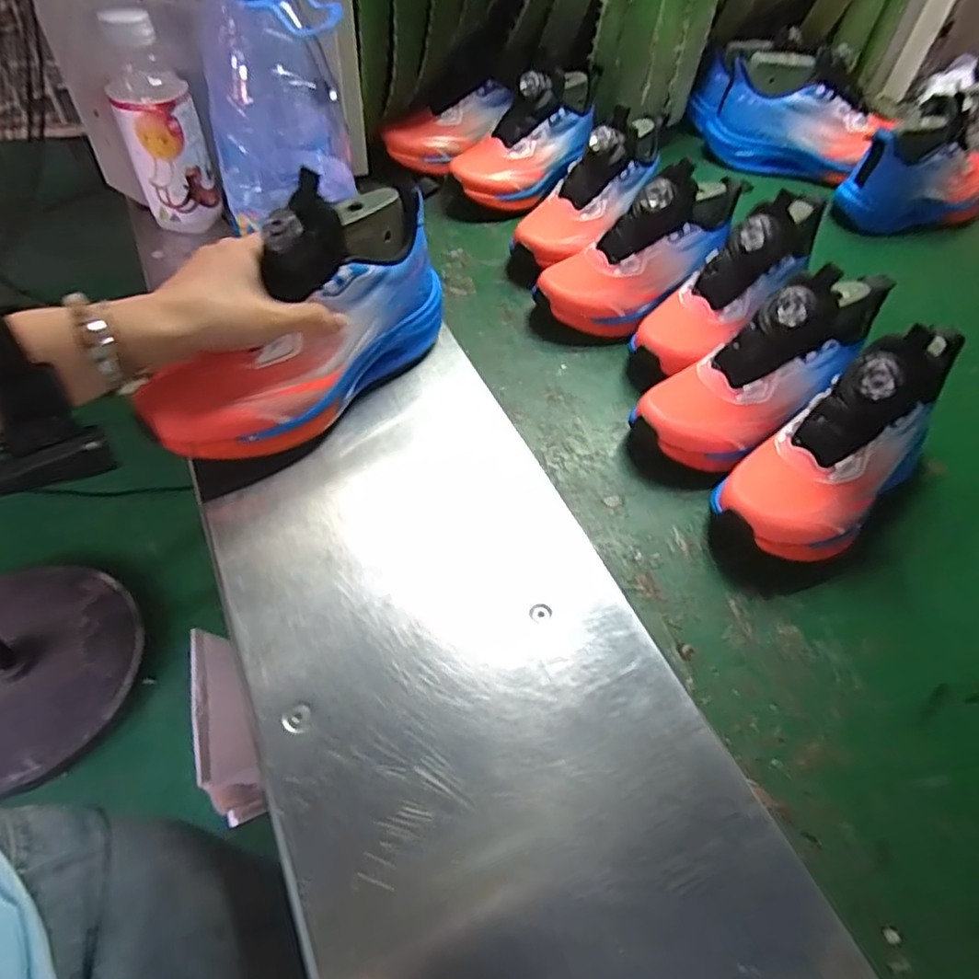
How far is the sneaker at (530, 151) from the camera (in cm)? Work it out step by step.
Edge pixels: (585, 73), (477, 204)
True span parallel to the image plane ≈ 20.3 cm
Span in pixels = sqrt((585 - 477)^2 + (204 - 73)^2) = 170 px
Focal length ≈ 630 px
Depth = focal length * true span / span in pixels = 630 * 20.3 / 170 = 75.2 cm
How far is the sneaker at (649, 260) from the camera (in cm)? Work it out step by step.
Edge pixels: (574, 331), (728, 178)
True span parallel to the image plane ≈ 21.1 cm
Span in pixels = sqrt((728 - 574)^2 + (331 - 178)^2) = 217 px
Depth = focal length * true span / span in pixels = 630 * 21.1 / 217 = 61.3 cm
